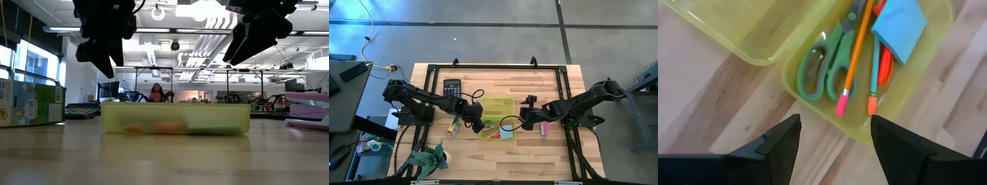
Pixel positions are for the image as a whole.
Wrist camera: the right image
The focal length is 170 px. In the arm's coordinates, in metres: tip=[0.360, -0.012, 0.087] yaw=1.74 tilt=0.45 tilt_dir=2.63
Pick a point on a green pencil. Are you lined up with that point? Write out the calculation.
Green pencil: at (875, 61)
Going straight down, the gripper lands at: (808, 109)
Error right in the picture ≈ 0.089 m
Error up in the picture ≈ 0.062 m
Picture right, in the arm's axes = (cos(yaw), sin(yaw)) = (cos(1.74), sin(1.74)) = (-0.168, 0.986)
Picture up, in the arm's axes = (-sin(yaw), cos(yaw)) = (-0.986, -0.168)
Move = error right × picture right + error up × picture up = 0.089 × (-0.168, 0.986) + 0.062 × (-0.986, -0.168) = (-0.076, 0.077) m
New position = tip + move = (0.360, -0.012) + (-0.076, 0.077) = (0.284, 0.065) m
Distance to move = √((-0.076)² + 0.077²) = 0.108 m
Lined up (within 0.02 m)? 0.108 ≥ 0.02, so no
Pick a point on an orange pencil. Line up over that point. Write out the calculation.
Orange pencil: at (855, 51)
Going straight down, the gripper lands at: (808, 109)
Error right in the picture ≈ 0.058 m
Error up in the picture ≈ 0.071 m
Picture right, in the arm's axes = (cos(yaw), sin(yaw)) = (cos(1.74), sin(1.74)) = (-0.168, 0.986)
Picture up, in the arm's axes = (-sin(yaw), cos(yaw)) = (-0.986, -0.168)
Move = error right × picture right + error up × picture up = 0.058 × (-0.168, 0.986) + 0.071 × (-0.986, -0.168) = (-0.080, 0.045) m
New position = tip + move = (0.360, -0.012) + (-0.080, 0.045) = (0.280, 0.033) m
Distance to move = √((-0.080)² + 0.045²) = 0.092 m
Lined up before moving (within 0.02 m)? 0.092 ≥ 0.02, so no
